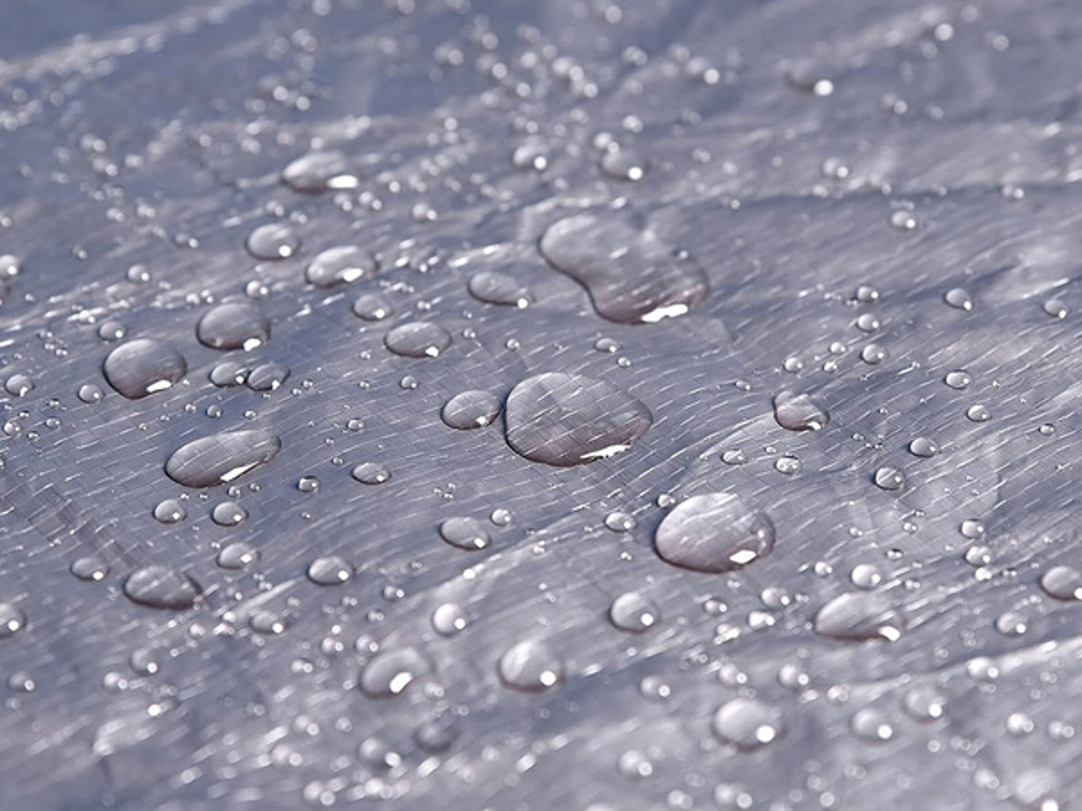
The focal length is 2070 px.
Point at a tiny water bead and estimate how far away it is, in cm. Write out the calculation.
Pixel: (624, 269)
Edge pixels: (545, 231), (700, 301)
Span in the image = sqrt((700 - 545)**2 + (301 - 231)**2) = 170 px
Physical span ~ 1.2 cm
Distance from the camera = focal length * physical span / span in the image = 2070 * 1.2 / 170 = 14.6 cm
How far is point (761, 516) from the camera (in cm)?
12.9
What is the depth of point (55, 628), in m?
0.12
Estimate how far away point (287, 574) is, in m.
0.13
